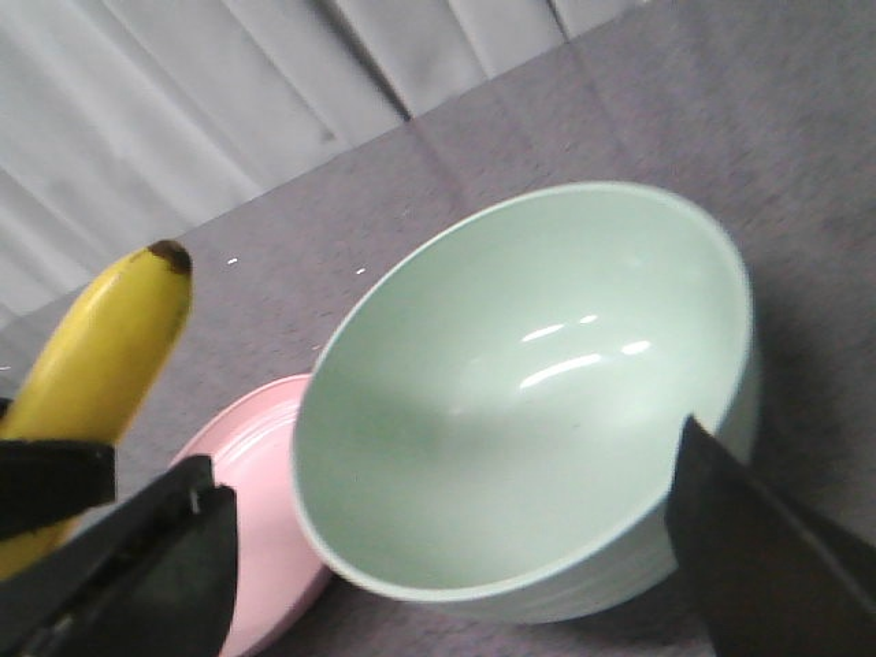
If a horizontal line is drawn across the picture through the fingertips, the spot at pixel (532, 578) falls below it.
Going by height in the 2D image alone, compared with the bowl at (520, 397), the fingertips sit lower.
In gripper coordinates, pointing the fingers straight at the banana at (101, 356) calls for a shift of 11.6 cm left and 2.4 cm down.
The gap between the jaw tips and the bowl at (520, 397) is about 24.6 cm.
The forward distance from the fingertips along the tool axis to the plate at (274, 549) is 23.0 cm.
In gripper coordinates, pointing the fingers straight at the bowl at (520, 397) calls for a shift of 4.2 cm right and 9.7 cm down.
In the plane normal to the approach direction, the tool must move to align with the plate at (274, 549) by 10.0 cm left and 20.2 cm down.
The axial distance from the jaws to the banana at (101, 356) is 11.1 cm.
